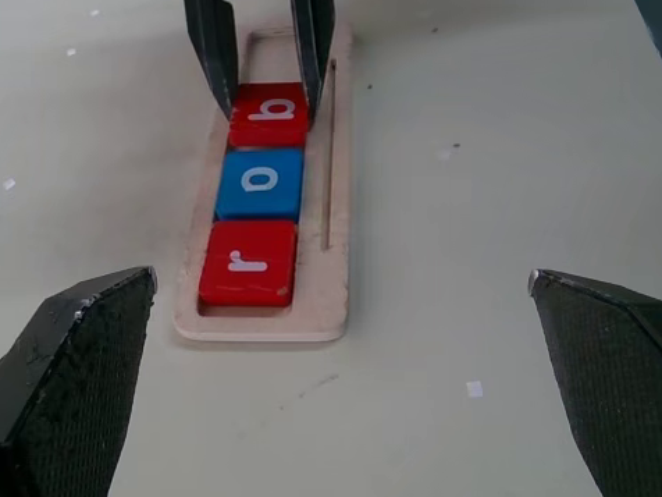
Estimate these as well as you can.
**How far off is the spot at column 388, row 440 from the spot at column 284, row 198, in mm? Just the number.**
88

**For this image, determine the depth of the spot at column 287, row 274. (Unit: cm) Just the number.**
17.5

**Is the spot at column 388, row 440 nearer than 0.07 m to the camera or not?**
Nope

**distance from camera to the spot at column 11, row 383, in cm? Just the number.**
6.0

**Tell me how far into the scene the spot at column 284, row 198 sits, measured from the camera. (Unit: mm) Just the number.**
194

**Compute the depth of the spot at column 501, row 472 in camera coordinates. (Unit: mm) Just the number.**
146

